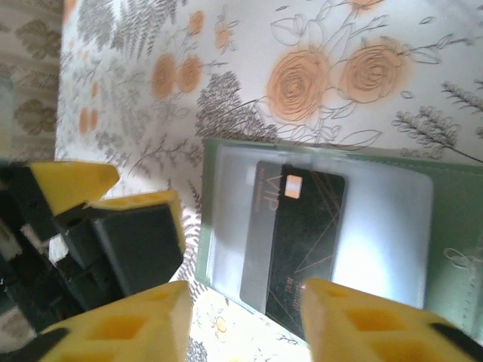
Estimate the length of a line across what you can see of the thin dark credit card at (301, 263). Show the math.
Actual size ≈ 9.0 cm
Endpoints: (292, 332), (314, 171)
Size in pixels = √((314 - 292)² + (332 - 171)²) = 162 px
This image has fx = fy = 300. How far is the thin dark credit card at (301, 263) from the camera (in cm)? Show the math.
Depth = focal length · actual size / size in pixels = 300 · 9.0 / 162 = 16.7 cm
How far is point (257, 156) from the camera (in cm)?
18.3
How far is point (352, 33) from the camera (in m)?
0.140
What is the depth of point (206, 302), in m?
0.217
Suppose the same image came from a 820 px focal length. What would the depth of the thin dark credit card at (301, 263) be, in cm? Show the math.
Depth = focal length · actual size / size in pixels = 820 · 9.0 / 162 = 45.6 cm
